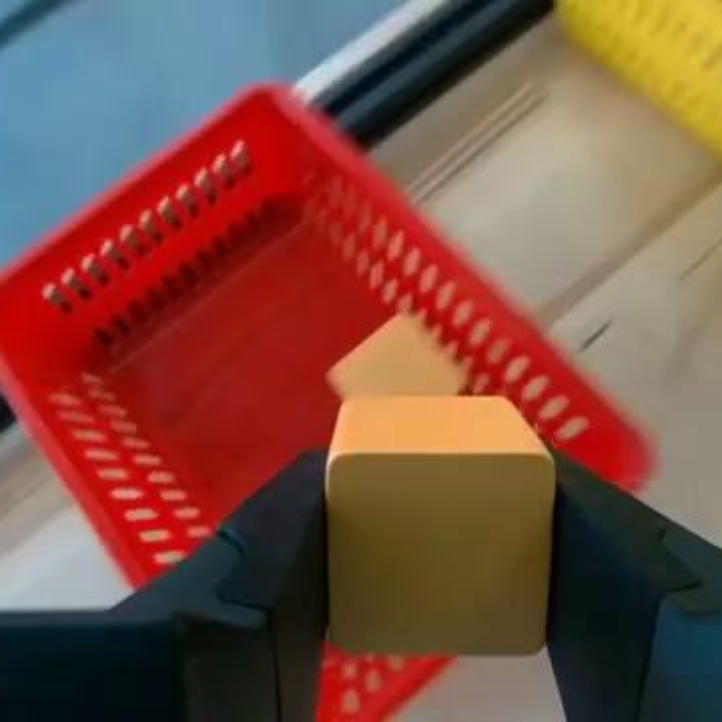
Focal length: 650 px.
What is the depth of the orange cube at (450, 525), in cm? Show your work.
Real size ≈ 2.9 cm
Edge pixels: (327, 525), (552, 525)
Size in the image = 552 − 327 = 225 px
Distance = focal length × real size / size in the image = 650 × 2.9 / 225 = 8.4 cm
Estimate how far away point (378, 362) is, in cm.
18.4
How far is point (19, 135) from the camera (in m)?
1.334
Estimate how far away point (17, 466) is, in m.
0.221
